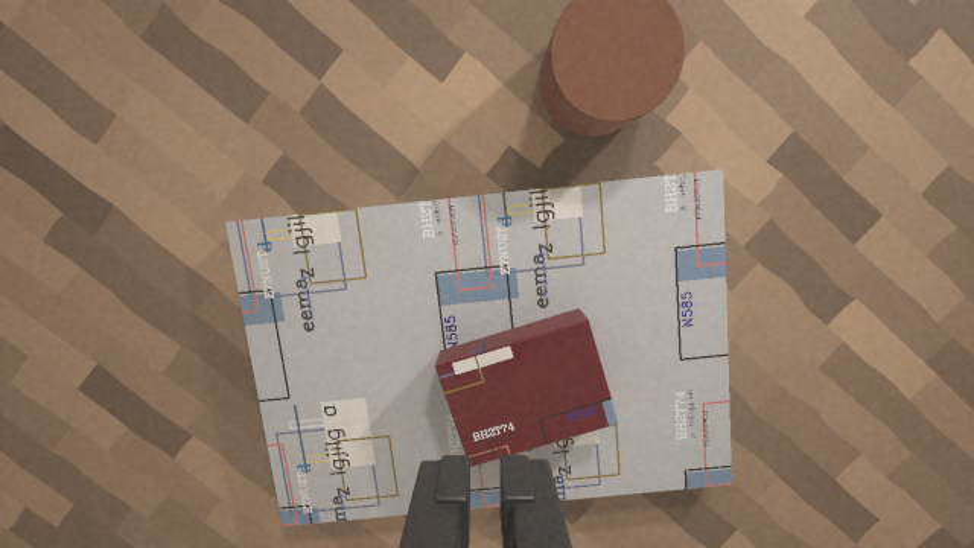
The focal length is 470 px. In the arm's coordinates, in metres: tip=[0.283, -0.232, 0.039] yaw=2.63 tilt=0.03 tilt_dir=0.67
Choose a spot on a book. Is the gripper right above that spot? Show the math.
Book: at (474, 277)
Where the gripper would land: (486, 394)
Error right in the picture: about -0.006 m
Error up in the picture: about 0.050 m
Picture right, in the arm's axes = (cos(yaw), sin(yaw)) = (cos(2.63), sin(2.63)) = (-0.872, 0.490)
Picture up, in the arm's axes = (-sin(yaw), cos(yaw)) = (-0.490, -0.872)
Move = error right * picture right + error up * picture up = -0.006 * (-0.872, 0.490) + 0.050 * (-0.490, -0.872) = (-0.019, -0.047) m
Goal = tip + move = (0.283, -0.232) + (-0.019, -0.047) = (0.264, -0.279) m
Distance to move = sqrt((-0.019)^2 + (-0.047)^2) = 0.051 m
Lined up (within 0.02 m)? 0.051 >= 0.02, so no
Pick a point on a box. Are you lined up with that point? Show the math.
Box: at (525, 387)
Where the gripper would land: (486, 394)
Error right in the picture: about 0.018 m
Error up in the picture: about 0.003 m
Picture right, in the arm's axes = (cos(yaw), sin(yaw)) = (cos(2.63), sin(2.63)) = (-0.872, 0.490)
Picture up, in the arm's axes = (-sin(yaw), cos(yaw)) = (-0.490, -0.872)
Move = error right * picture right + error up * picture up = 0.018 * (-0.872, 0.490) + 0.003 * (-0.490, -0.872) = (-0.017, 0.006) m
Goal = tip + move = (0.283, -0.232) + (-0.017, 0.006) = (0.266, -0.226) m
Distance to move = sqrt((-0.017)^2 + 0.006^2) = 0.018 m
Lined up (within 0.02 m)? 0.018 < 0.02, so yes
